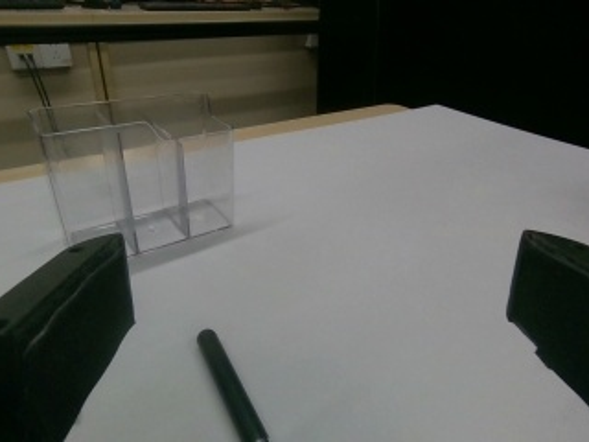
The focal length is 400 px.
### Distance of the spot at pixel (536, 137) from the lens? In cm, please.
59.4

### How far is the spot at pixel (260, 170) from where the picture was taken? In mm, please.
441

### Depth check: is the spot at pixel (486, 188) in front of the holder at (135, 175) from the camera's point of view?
No.

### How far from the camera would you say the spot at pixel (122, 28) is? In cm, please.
97.6

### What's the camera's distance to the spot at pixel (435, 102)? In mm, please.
1332

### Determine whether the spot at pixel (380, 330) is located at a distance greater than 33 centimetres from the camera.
No.

